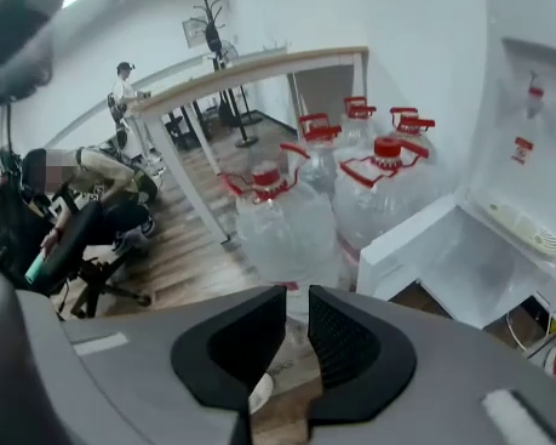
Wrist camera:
[request] Tell me the distance between the camera and the point at (x=393, y=95). Report lengths in centimetres. Just the number.
[reply] 56.3
[request] closer to camera: the point at (x=402, y=69) or the point at (x=339, y=334)?
[reply] point at (x=339, y=334)
[request] I want the one farther from the camera, the point at (x=326, y=163) or the point at (x=240, y=285).
[reply] point at (x=240, y=285)
[request] What depth would a depth sensor at the camera report for the point at (x=425, y=81) in centimetres? Just the number.
[reply] 40.3
[request] Estimate depth: the point at (x=161, y=172). Report lengths in centimetres. Just the number.
[reply] 217.7
